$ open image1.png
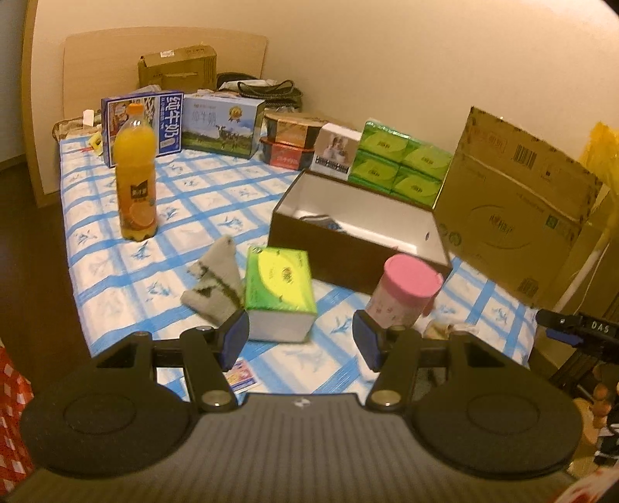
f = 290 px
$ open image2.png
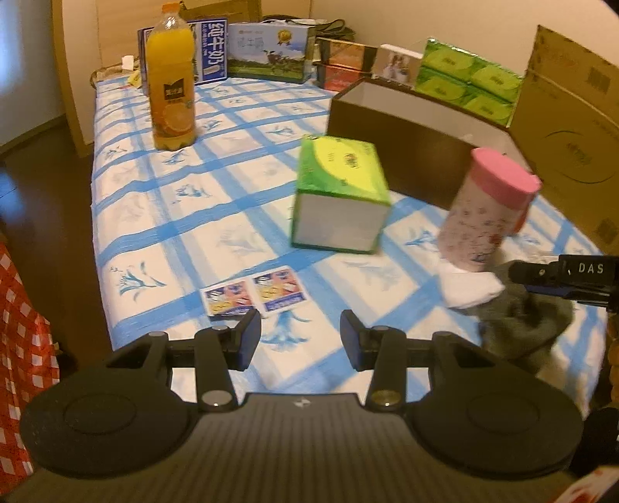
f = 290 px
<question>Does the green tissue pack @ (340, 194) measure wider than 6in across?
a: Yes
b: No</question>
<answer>b</answer>
